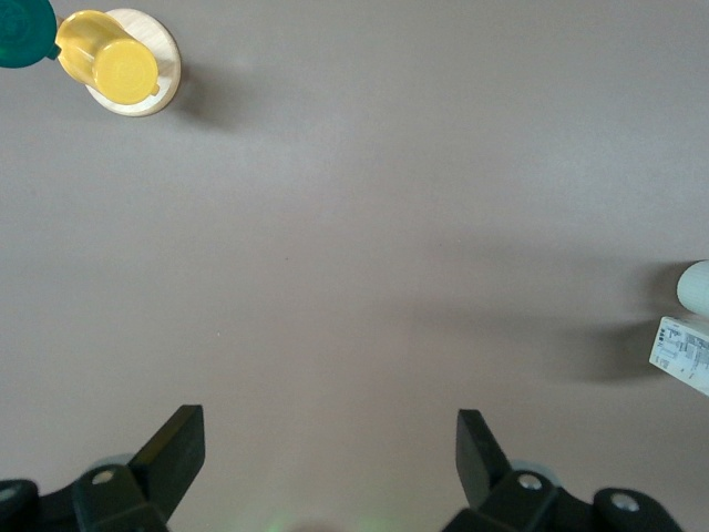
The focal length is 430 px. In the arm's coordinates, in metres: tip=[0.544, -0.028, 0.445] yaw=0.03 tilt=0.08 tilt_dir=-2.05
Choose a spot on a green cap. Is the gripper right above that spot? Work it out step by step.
Green cap: at (28, 21)
Where the gripper would land: (362, 265)
Error right in the picture ≈ -0.245 m
Error up in the picture ≈ 0.231 m
Picture right, in the arm's axes = (cos(yaw), sin(yaw)) = (cos(0.03), sin(0.03)) = (1.000, 0.030)
Picture up, in the arm's axes = (-sin(yaw), cos(yaw)) = (-0.030, 1.000)
Move = error right · picture right + error up · picture up = -0.245 · (1.000, 0.030) + 0.231 · (-0.030, 1.000) = (-0.252, 0.224) m
Target = tip + move = (0.544, -0.028) + (-0.252, 0.224) = (0.292, 0.196) m
Distance to move = √((-0.252)² + 0.224²) = 0.337 m
Lined up (within 0.02 m)? 0.337 ≥ 0.02, so no
